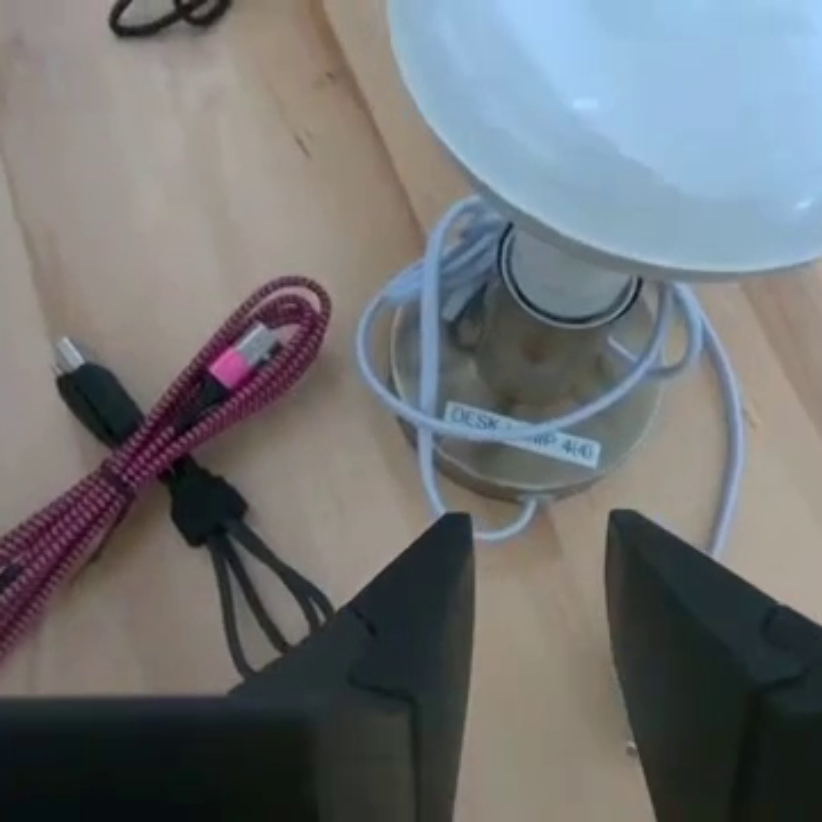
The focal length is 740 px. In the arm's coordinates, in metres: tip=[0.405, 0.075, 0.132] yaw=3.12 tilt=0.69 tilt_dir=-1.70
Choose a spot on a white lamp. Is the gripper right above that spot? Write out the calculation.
White lamp: at (688, 138)
Spot straight below the gripper: (472, 613)
Offset right in the image ≈ 0.017 m
Offset up in the image ≈ 0.054 m
Image right, in the arm's axes = (cos(yaw), sin(yaw)) = (cos(3.12), sin(3.12)) = (-1.000, 0.022)
Image up, in the arm's axes = (-sin(yaw), cos(yaw)) = (-0.022, -1.000)
Move = offset right × image right + offset up × image up = 0.017 × (-1.000, 0.022) + 0.054 × (-0.022, -1.000) = (-0.018, -0.054) m
Goal = tip + move = (0.405, 0.075) + (-0.018, -0.054) = (0.387, 0.021) m
Length of the move = √((-0.018)² + (-0.054)²) = 0.057 m
Lined up (within 0.02 m)? 0.057 ≥ 0.02, so no
